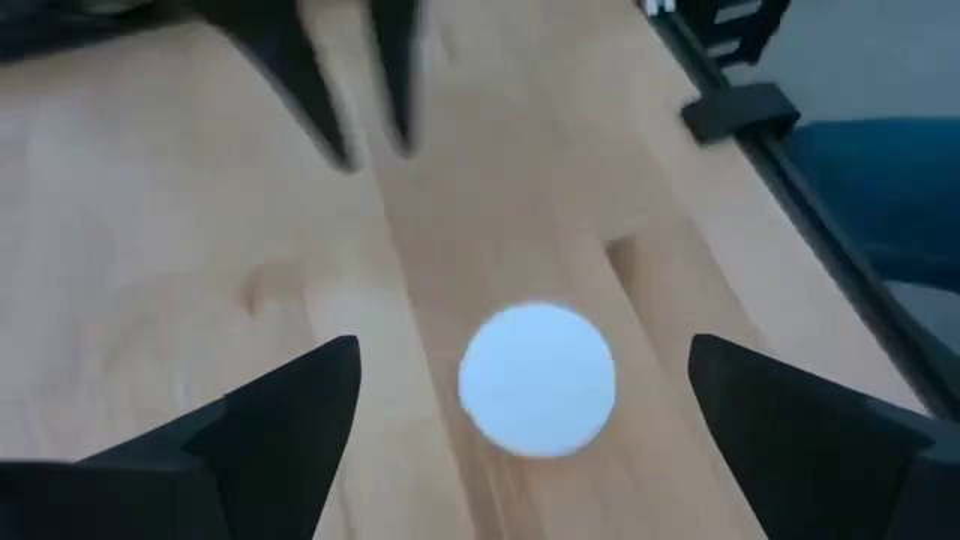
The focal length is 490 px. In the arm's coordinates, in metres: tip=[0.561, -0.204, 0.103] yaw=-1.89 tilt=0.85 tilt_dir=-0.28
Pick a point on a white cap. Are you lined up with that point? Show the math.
White cap: pixel (536, 380)
Where the gripper would land if lowered vertically: (525, 394)
Gap right in the picture ≈ 0.003 m
Gap up in the picture ≈ 0.004 m
Picture right, in the arm's axes = (cos(yaw), sin(yaw)) = (cos(-1.89), sin(-1.89)) = (-0.314, -0.949)
Picture up, in the arm's axes = (-sin(yaw), cos(yaw)) = (0.949, -0.314)
Move = gap right · picture right + gap up · picture up = 0.003 · (-0.314, -0.949) + 0.004 · (0.949, -0.314) = (0.003, -0.004) m
Target = tip + move = (0.561, -0.204) + (0.003, -0.004) = (0.564, -0.208) m
Length of the move = √(0.003² + (-0.004)²) = 0.005 m
Lined up (within 0.02 m)? 0.005 < 0.02, so yes
